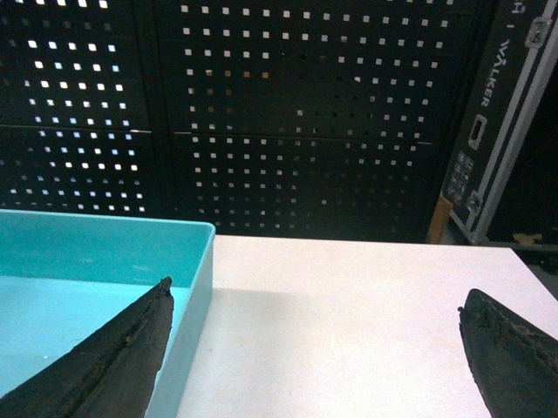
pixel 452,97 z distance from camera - 714 millimeters
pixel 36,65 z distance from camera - 670 millimeters
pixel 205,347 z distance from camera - 384 millimeters
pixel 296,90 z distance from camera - 700 millimeters
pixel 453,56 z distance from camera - 672 millimeters
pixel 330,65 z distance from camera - 675 millimeters
